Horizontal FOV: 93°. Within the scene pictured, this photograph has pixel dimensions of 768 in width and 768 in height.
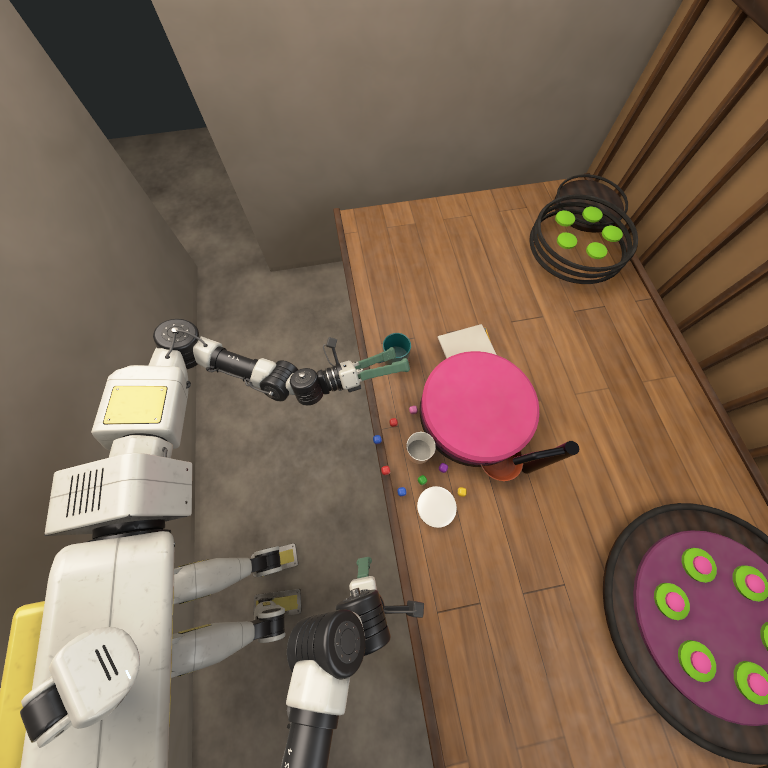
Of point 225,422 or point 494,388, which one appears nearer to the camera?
point 494,388

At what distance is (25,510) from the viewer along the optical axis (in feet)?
3.290

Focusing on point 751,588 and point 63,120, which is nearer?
point 751,588

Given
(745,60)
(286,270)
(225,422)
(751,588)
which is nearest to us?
(751,588)

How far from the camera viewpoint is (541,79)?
66.35 inches

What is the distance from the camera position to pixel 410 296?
4.807 ft

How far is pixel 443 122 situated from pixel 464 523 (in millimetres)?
1848

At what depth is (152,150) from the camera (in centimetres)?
297.9

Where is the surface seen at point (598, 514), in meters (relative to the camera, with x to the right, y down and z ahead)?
(0.682, 0.415, 1.148)

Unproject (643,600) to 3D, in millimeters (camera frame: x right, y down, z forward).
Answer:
(732, 610, 1018)

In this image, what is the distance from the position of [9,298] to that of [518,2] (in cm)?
207.7

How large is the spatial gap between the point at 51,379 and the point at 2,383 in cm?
16.3

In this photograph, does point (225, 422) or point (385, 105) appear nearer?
point (385, 105)

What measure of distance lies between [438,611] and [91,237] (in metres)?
1.894

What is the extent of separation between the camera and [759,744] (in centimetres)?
91.3

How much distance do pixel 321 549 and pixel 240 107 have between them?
2.081 m

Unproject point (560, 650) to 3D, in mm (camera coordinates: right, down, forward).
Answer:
(495, 747, 1013)

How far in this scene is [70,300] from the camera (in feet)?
4.268

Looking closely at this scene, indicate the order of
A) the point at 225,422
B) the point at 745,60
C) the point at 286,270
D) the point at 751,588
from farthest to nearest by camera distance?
1. the point at 286,270
2. the point at 225,422
3. the point at 745,60
4. the point at 751,588

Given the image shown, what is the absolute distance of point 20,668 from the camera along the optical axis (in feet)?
1.723

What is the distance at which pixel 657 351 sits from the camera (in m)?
1.367

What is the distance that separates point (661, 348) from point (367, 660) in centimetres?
182.9

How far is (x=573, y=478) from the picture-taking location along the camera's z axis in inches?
46.88
